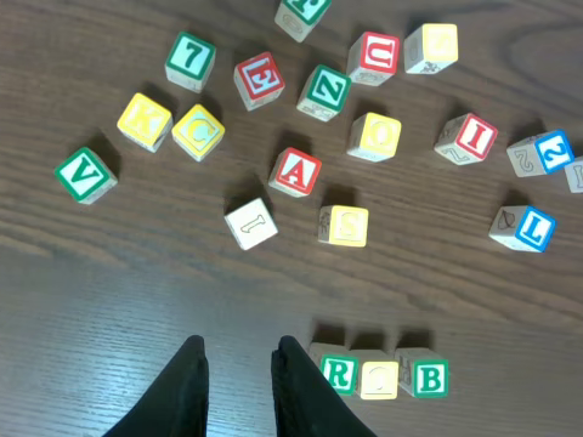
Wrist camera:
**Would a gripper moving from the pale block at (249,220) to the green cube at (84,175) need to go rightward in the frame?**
no

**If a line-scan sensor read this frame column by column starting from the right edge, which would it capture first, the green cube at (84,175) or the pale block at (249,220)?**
the pale block

